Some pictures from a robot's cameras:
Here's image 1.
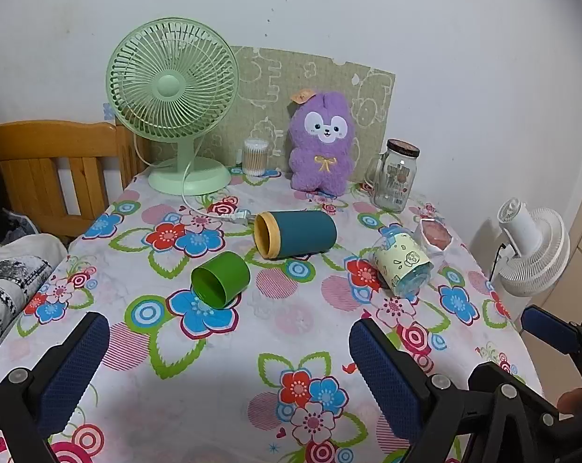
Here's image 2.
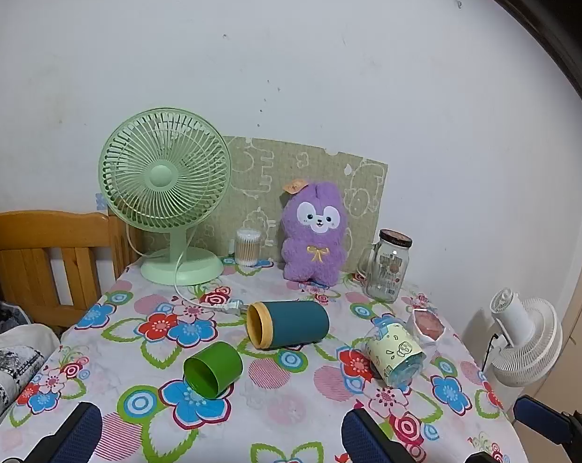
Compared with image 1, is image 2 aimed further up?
yes
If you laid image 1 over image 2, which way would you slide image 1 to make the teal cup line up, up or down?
down
